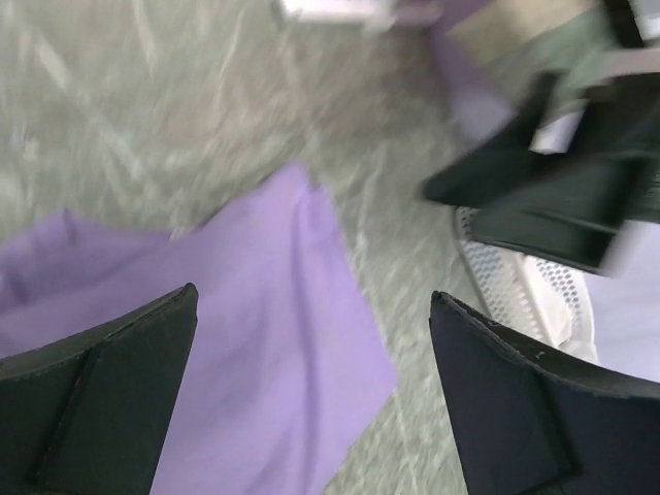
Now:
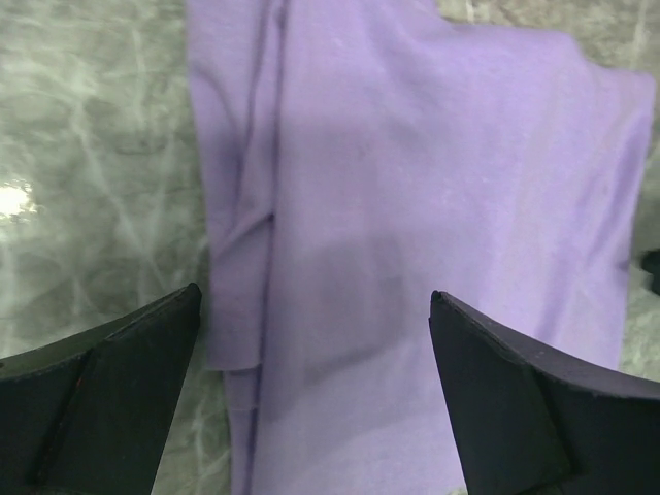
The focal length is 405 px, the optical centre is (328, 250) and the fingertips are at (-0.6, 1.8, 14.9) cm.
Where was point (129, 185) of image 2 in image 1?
out of view
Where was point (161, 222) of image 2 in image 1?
out of view
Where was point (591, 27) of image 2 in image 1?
[272, 150]
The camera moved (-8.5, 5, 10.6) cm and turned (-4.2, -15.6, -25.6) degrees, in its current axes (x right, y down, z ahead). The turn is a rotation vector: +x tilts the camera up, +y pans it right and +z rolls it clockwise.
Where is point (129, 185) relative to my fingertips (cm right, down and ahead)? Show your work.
Match in image 1: out of view, so can't triangulate
Depth by eye ≈ 13.9 cm
Right of the camera = (x - centre x) * depth / focal length = (129 - 328) * 13.9 / 405 = -6.8 cm
Down from the camera = (y - centre y) * depth / focal length = (185 - 250) * 13.9 / 405 = -2.2 cm
From the fingertips = (right, down, depth) - fingertips = (-6.8, -2.2, 13.9) - (-0.6, 1.8, 14.9) = (-6.2, -4.0, -1.0) cm
Between the fingers? no
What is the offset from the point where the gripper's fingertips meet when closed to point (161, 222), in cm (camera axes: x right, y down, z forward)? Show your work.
Match in image 1: out of view, so can't triangulate
Depth by eye ≈ 14.5 cm
Right of the camera = (x - centre x) * depth / focal length = (161 - 328) * 14.5 / 405 = -6.0 cm
Down from the camera = (y - centre y) * depth / focal length = (222 - 250) * 14.5 / 405 = -1.0 cm
From the fingertips = (right, down, depth) - fingertips = (-6.0, -1.0, 14.5) - (-0.6, 1.8, 14.9) = (-5.4, -2.8, -0.4) cm
Between the fingers? no
